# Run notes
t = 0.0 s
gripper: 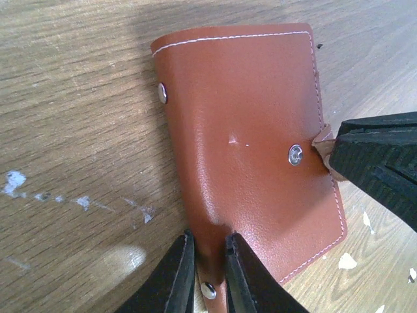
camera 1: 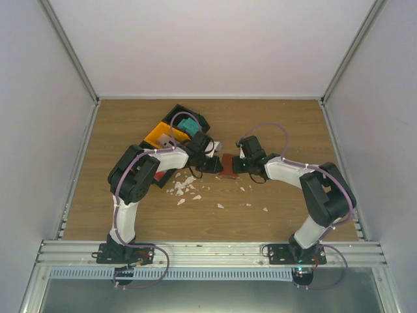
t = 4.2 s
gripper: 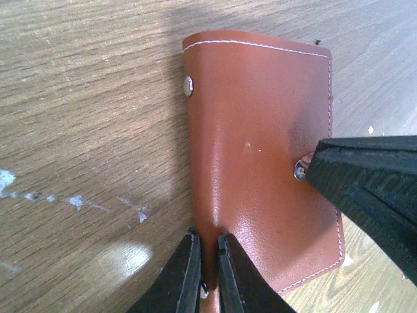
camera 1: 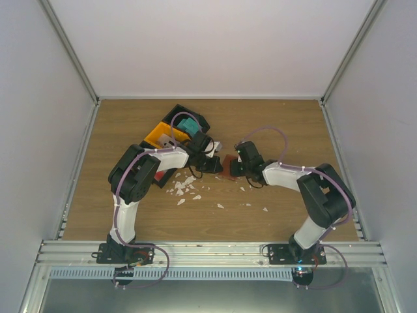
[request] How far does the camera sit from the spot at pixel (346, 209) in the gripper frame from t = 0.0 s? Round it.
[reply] Relative to the camera, the spot at pixel (346, 209) in the gripper frame from t = 0.0 s sits at a depth of 16 centimetres.
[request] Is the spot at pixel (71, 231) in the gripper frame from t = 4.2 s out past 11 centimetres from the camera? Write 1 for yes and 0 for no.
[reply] 0
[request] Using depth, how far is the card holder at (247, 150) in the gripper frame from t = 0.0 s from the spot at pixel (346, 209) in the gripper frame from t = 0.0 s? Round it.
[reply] The Euclidean distance from the card holder at (247, 150) in the gripper frame from t = 0.0 s to the spot at pixel (346, 209) in the gripper frame from t = 0.0 s measures 11 centimetres.
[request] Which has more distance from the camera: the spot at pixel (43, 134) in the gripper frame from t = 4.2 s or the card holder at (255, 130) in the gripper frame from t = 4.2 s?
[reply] As for the card holder at (255, 130) in the gripper frame from t = 4.2 s and the spot at pixel (43, 134) in the gripper frame from t = 4.2 s, the farther away is the card holder at (255, 130) in the gripper frame from t = 4.2 s.
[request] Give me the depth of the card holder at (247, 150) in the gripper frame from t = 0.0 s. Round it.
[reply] The card holder at (247, 150) in the gripper frame from t = 0.0 s lies at roughly 9 centimetres from the camera.
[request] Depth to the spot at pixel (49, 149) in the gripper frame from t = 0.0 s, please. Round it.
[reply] From where the picture was taken, the spot at pixel (49, 149) in the gripper frame from t = 0.0 s is about 7 centimetres away.
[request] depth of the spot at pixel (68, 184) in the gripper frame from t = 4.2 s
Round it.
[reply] The spot at pixel (68, 184) in the gripper frame from t = 4.2 s is at a depth of 7 centimetres.
